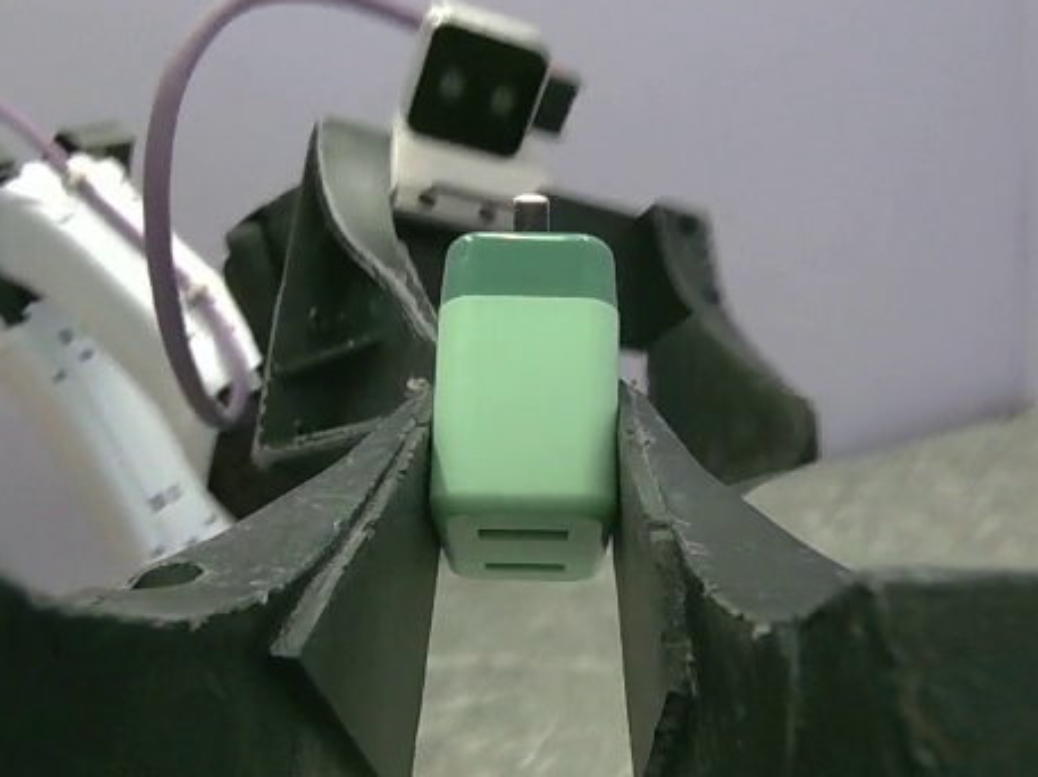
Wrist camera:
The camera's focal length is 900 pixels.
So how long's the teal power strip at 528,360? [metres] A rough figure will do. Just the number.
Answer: 0.06
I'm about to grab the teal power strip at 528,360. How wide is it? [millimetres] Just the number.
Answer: 26
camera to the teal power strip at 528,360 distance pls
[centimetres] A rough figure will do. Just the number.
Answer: 13
